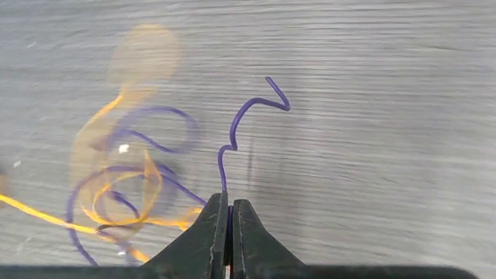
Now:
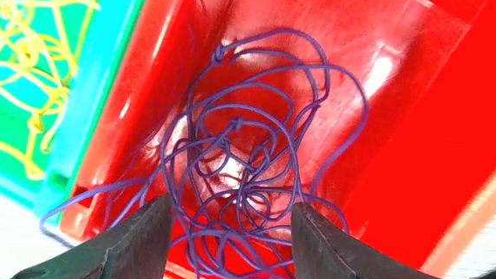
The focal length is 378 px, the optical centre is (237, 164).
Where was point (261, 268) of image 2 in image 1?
moved
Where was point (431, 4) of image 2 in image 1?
out of view
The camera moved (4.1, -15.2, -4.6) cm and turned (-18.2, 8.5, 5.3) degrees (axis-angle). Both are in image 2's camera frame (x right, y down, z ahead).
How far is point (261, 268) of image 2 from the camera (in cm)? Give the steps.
Match in image 1: it moved, so can't triangulate
Depth ~ 18.2 cm
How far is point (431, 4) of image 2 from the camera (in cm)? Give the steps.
Match in image 1: out of view, so can't triangulate
Depth ~ 16.3 cm
